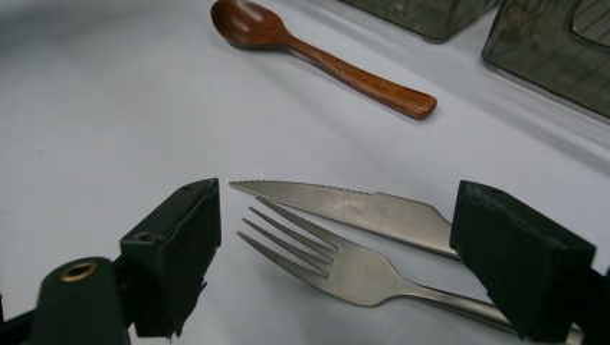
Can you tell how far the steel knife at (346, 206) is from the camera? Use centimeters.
14.1cm from the camera.
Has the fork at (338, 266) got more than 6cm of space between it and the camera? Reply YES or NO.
YES
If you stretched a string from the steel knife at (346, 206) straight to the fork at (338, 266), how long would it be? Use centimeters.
About 2.8cm, straight-line.
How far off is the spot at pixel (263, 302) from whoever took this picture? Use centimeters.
Depth: 12.1cm.
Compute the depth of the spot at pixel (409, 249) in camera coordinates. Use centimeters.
12.6cm, roughly.
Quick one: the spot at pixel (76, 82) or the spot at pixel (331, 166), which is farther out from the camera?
The spot at pixel (76, 82) is the farther one.
